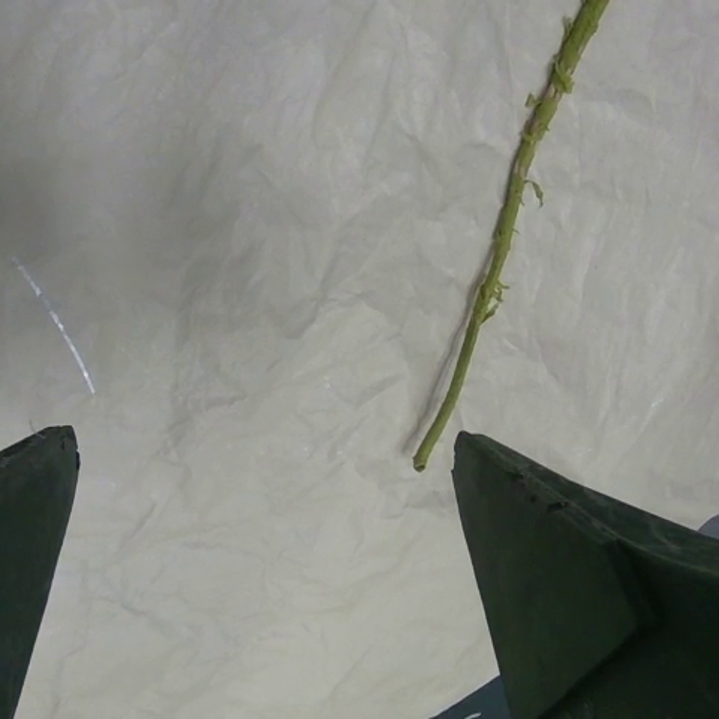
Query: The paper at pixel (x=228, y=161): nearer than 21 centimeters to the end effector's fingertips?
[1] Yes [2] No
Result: [1] Yes
